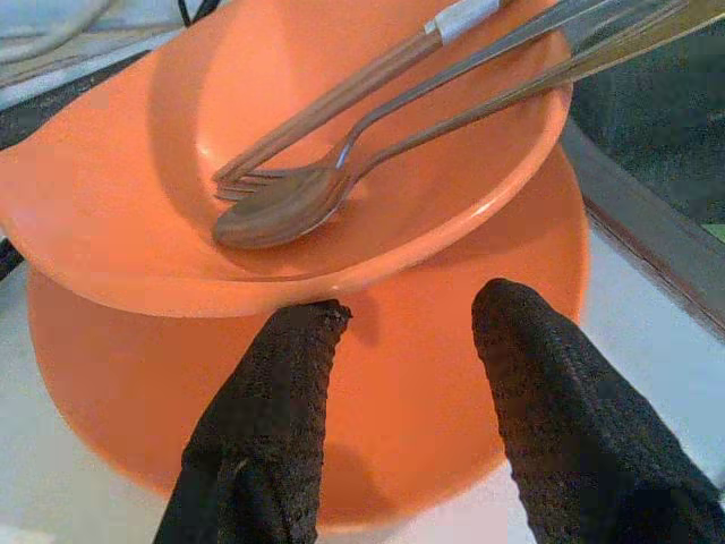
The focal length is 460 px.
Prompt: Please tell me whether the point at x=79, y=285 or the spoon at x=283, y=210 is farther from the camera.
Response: the spoon at x=283, y=210

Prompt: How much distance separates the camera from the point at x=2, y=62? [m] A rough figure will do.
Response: 0.26m

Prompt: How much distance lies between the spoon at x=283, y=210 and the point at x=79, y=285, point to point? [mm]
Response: 73mm

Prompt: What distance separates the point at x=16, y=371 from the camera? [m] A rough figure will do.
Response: 0.18m

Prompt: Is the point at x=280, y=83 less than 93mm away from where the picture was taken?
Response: nope

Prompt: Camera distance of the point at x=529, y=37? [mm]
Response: 128mm

